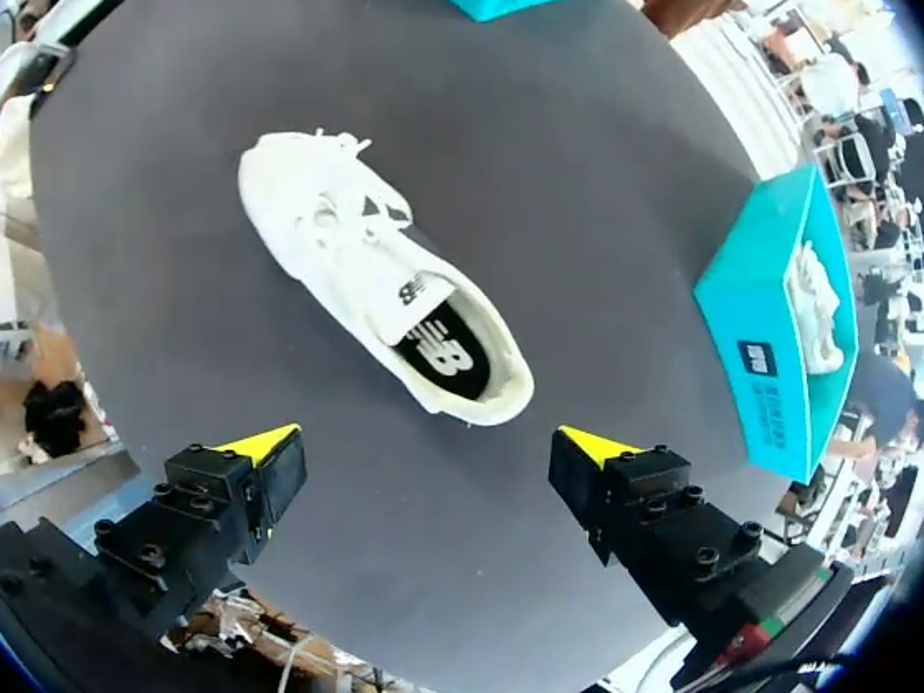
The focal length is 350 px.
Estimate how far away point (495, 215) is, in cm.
31.1
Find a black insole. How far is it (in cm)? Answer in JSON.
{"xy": [442, 346], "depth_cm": 26.3}
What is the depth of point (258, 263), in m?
0.289
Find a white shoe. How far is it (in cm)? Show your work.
Position in the image: (334, 225)
Endpoints: (335, 318), (425, 248)
Span in the image = √((425 - 335)² + (318 - 248)²) = 114 px
True span ≈ 7.1 cm
Distance from the camera = focal length · true span / span in the image = 350 · 7.1 / 114 = 21.8 cm
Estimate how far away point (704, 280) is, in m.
0.323
